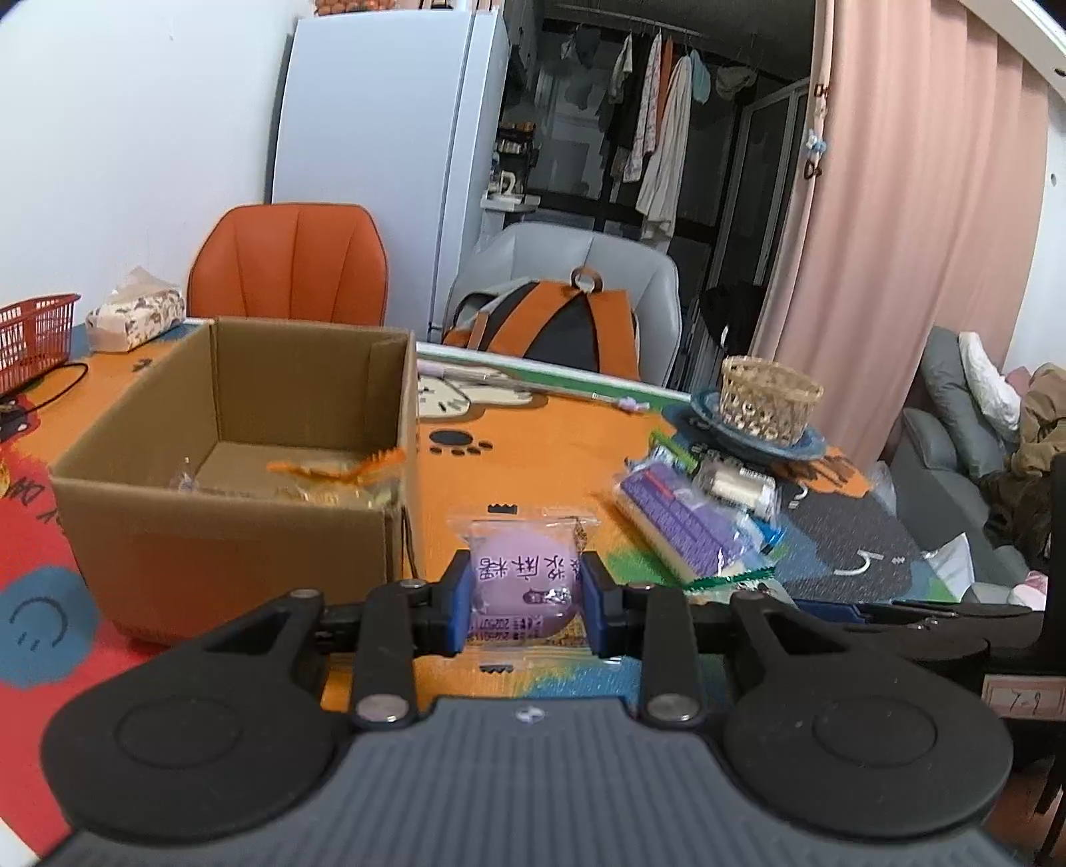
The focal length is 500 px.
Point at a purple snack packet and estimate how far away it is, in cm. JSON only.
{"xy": [522, 575], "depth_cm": 13.6}
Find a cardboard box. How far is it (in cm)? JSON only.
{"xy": [226, 533], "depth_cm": 14.6}
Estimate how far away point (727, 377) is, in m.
0.466
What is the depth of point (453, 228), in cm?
107.4
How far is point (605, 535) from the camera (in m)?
0.324
